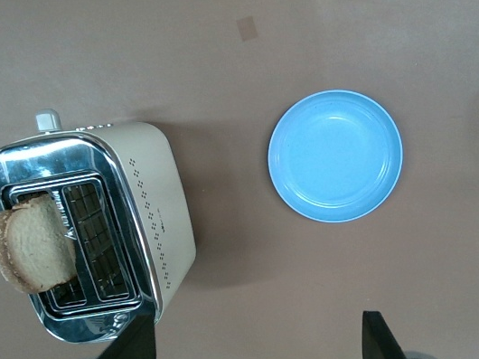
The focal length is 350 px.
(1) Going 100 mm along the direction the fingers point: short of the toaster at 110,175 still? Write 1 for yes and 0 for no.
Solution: 1
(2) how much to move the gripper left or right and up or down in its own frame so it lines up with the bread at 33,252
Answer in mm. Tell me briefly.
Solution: You'd move 254 mm left and 26 mm down.
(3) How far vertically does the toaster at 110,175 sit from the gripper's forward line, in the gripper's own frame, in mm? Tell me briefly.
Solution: The toaster at 110,175 is 55 mm up.
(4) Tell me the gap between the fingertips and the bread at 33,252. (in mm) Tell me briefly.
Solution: My estimate: 325 mm.
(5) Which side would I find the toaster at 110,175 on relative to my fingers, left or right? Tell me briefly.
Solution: The answer is left.
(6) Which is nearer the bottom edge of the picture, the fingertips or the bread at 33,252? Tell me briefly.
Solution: The fingertips are nearer the bottom of the picture than the bread at 33,252.
